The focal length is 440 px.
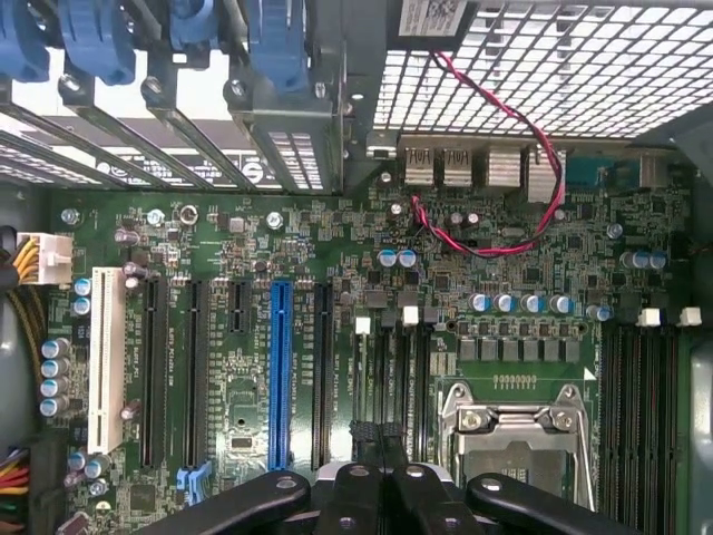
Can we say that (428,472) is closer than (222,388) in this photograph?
Yes

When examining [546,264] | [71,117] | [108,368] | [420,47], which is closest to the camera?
[420,47]

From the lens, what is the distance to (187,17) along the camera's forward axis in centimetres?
9.6

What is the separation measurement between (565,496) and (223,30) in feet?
0.810

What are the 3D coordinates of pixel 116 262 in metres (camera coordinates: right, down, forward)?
(-0.119, -0.005, 0.216)

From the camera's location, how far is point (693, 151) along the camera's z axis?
6.86 inches

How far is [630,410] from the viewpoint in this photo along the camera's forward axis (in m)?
0.218

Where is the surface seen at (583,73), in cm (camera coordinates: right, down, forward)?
(6.7, -5.9, 12.7)

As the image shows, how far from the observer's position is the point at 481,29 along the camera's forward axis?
10.5cm

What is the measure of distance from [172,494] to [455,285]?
17.5cm

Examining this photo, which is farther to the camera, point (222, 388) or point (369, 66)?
point (222, 388)

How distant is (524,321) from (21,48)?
216 millimetres

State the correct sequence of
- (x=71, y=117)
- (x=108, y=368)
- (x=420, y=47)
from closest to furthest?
(x=420, y=47) → (x=71, y=117) → (x=108, y=368)

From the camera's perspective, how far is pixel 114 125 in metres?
0.125

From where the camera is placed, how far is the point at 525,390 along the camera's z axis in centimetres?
22.1

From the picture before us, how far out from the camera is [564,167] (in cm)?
19.3

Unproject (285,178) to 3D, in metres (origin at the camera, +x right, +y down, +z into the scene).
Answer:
(-0.030, -0.040, 0.186)

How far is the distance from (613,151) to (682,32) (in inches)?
3.85

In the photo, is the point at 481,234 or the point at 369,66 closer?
the point at 369,66

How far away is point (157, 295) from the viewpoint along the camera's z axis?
0.208m

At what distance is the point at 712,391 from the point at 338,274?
19.6cm

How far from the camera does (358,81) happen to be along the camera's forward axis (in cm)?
13.4

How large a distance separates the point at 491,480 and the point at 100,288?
18.6 cm
